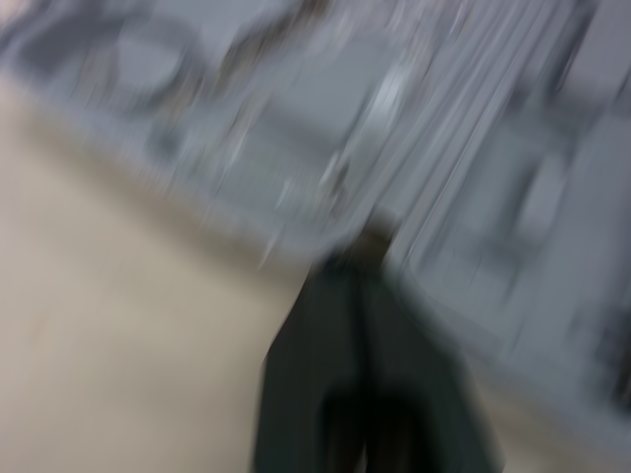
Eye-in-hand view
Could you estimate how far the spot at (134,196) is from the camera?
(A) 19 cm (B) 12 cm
B
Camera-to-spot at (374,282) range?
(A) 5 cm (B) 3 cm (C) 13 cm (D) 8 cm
D
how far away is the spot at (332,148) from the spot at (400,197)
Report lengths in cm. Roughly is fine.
3 cm
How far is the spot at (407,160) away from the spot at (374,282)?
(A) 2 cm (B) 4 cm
B
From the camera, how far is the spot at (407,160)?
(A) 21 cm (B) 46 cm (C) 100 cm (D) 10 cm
D
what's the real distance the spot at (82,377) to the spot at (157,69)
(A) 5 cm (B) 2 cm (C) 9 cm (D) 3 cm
C
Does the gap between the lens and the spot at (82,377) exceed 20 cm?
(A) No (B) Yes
A
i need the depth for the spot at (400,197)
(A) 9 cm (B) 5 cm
A
